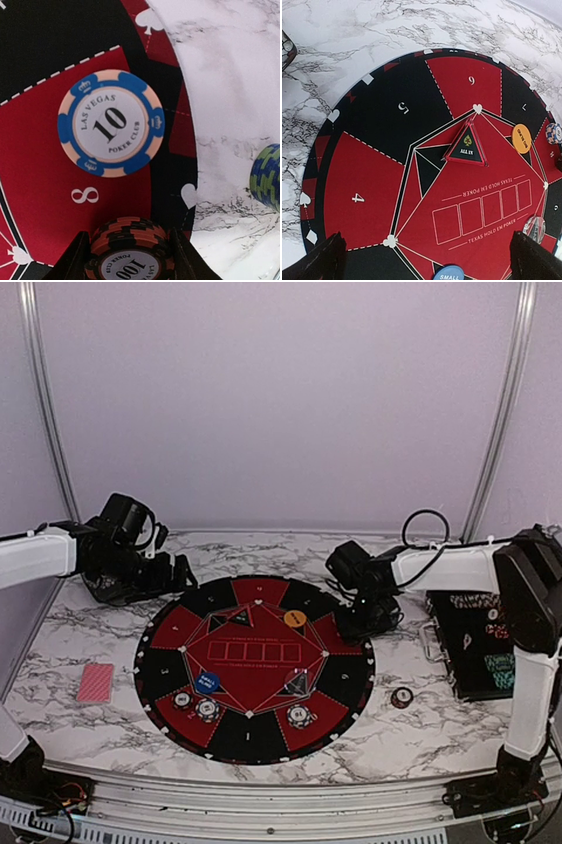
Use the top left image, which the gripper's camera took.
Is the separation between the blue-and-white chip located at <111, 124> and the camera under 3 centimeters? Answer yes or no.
no
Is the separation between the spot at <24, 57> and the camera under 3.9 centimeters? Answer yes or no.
no
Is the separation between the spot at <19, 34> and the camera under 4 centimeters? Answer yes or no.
no
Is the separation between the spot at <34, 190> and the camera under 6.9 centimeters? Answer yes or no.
no
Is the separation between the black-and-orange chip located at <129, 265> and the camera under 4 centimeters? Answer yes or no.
no
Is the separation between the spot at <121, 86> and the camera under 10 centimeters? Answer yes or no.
yes
